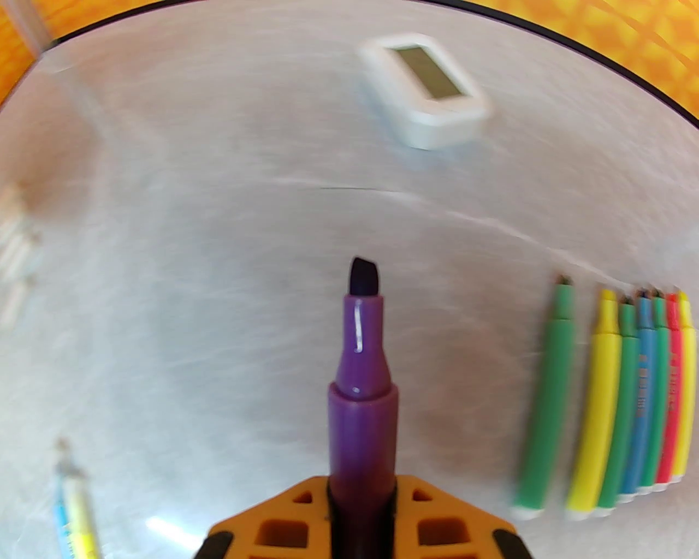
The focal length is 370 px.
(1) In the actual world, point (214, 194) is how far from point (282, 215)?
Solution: 4.5 centimeters
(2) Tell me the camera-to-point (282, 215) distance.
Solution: 18.6 centimeters
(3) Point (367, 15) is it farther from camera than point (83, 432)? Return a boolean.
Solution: true
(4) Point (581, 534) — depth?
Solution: 13.7 centimeters
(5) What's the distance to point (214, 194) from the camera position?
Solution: 19.2 centimeters
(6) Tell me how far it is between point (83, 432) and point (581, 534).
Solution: 29.0 centimeters
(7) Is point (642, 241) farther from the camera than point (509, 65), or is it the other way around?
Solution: point (509, 65)
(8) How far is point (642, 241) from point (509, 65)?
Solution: 16.4 centimeters
